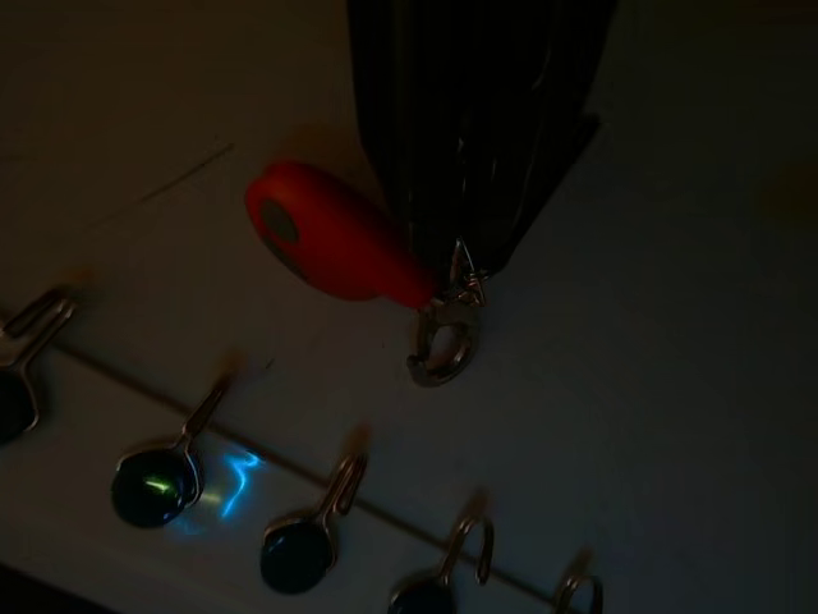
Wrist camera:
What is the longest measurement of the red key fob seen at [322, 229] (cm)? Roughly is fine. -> 4
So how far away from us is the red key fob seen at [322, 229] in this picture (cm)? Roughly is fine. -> 10
